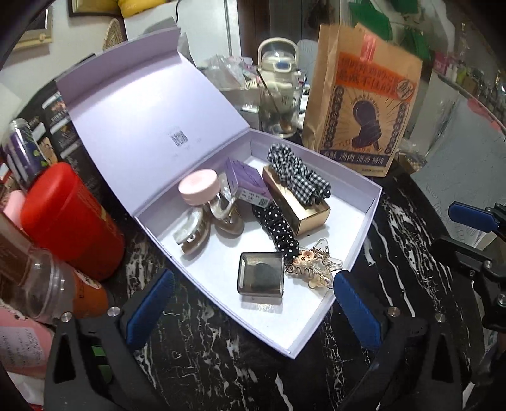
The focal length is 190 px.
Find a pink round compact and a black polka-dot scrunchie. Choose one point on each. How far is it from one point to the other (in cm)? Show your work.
Pink round compact: pixel (199, 187), depth ≈ 21.5 cm
Black polka-dot scrunchie: pixel (271, 218), depth ≈ 23.1 cm
Offset in the image plane ≈ 9.1 cm
Depth offset = 23.1 − 21.5 = 1.6 cm
Distance = √(offset in the image plane² + depth offset²) = √(9.1² + 1.6²) = 9.2 cm
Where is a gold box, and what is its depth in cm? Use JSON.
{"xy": [303, 218], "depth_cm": 20.8}
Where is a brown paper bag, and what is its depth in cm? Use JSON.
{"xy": [364, 87], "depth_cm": 18.1}
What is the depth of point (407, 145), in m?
1.114
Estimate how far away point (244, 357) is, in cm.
16.1
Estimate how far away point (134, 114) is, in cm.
20.6
